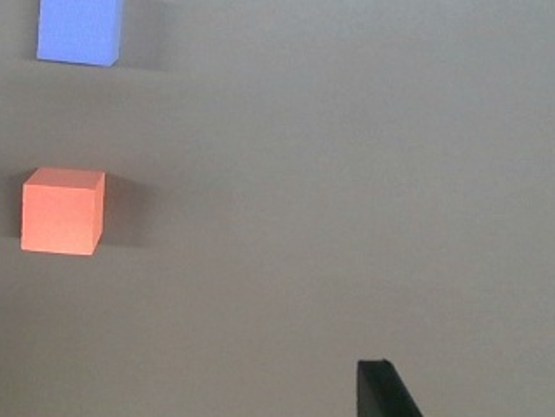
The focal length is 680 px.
Looking at this photo, what's the depth of the surface at 274,316? No need to be exact.
=> 68 cm
Could you estimate how far the surface at 191,264 is from the camera? No need to be exact.
=> 66 cm
How far is the surface at 294,201 from where the picture was taken? No need to be exact.
=> 65 cm
Distance from the surface at 191,264 to the surface at 79,206? No need to be exact.
=> 14 cm
camera to the surface at 79,206 distance pls
No need to be exact.
=> 57 cm
How far apart, point to point, are the surface at 294,201 and the surface at 6,269? No need to be exact.
=> 29 cm
